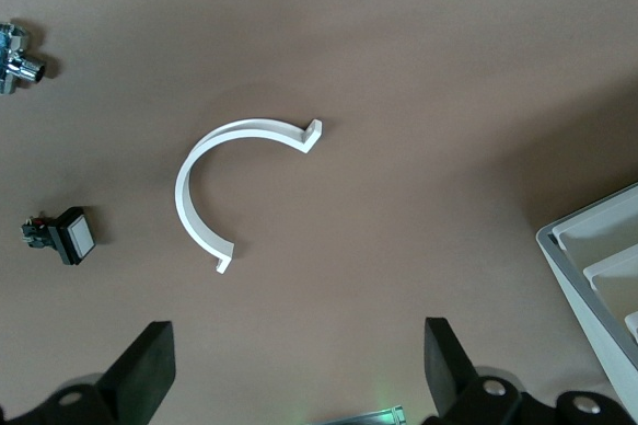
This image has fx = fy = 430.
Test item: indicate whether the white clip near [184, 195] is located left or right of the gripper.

left

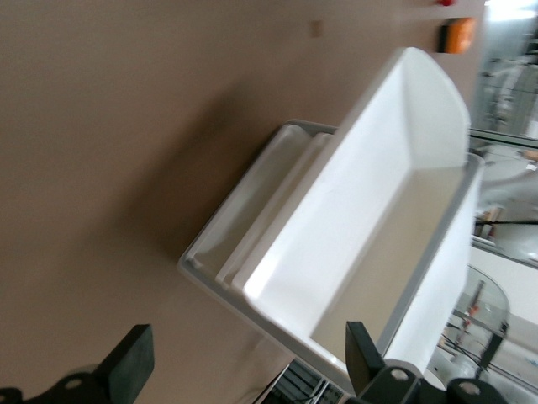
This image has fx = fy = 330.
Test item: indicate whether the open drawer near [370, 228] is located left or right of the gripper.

right

